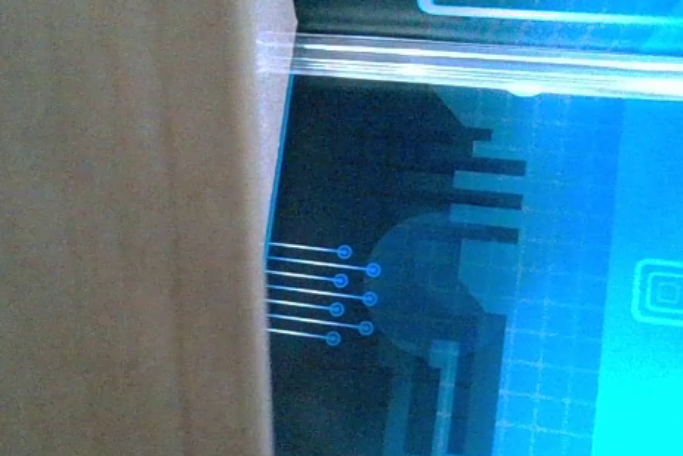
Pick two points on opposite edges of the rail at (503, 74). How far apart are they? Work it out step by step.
Actual size ≈ 4.9 cm
Endpoints: (502, 90), (505, 47)
Size in pixels = √((505 − 502)² + (90 − 47)²) = 43 px
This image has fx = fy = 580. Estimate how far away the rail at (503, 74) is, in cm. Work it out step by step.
Depth = focal length × actual size / size in pixels = 580 × 4.9 / 43 = 66.1 cm
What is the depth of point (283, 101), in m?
0.70
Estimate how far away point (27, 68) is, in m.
0.04
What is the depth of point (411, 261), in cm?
72.1
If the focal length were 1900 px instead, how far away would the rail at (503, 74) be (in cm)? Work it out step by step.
Depth = focal length × actual size / size in pixels = 1900 × 4.9 / 43 = 216.5 cm
